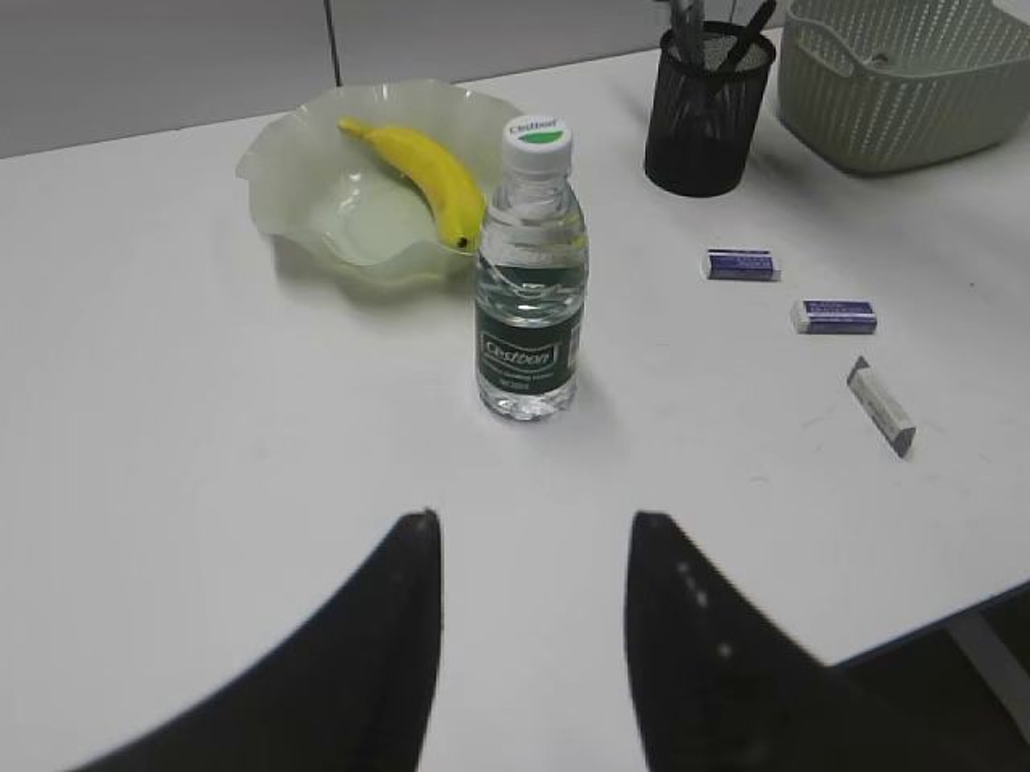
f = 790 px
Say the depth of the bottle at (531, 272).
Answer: 14.7 in.
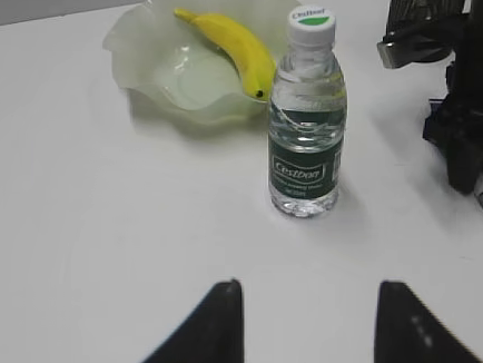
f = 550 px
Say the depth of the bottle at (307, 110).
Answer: 14.6 in.
